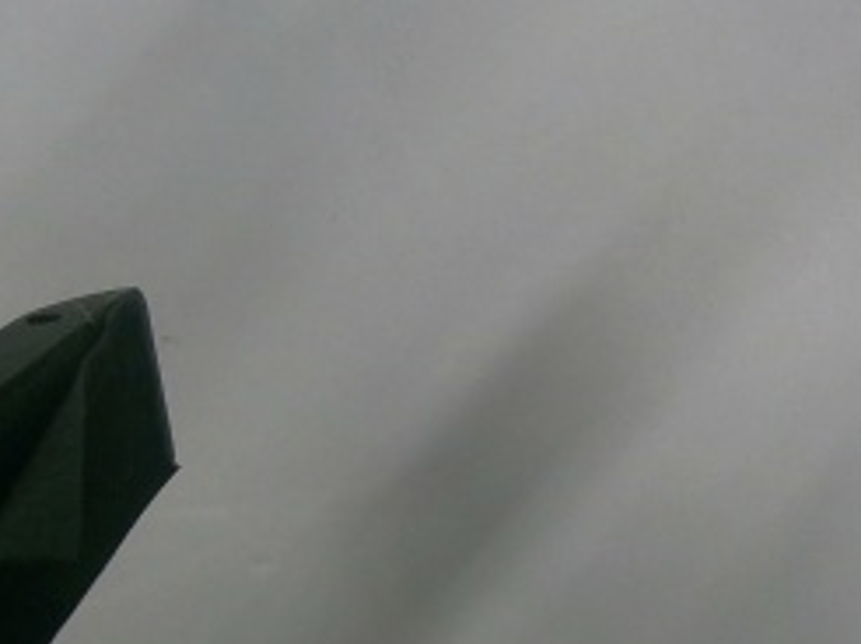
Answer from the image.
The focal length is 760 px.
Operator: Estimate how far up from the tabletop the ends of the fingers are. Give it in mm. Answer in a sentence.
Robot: The drop is 55 millimeters.
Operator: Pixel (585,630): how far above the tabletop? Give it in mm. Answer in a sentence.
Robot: It's 0 millimeters up.
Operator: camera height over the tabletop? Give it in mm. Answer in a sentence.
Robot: It's 162 millimeters up.
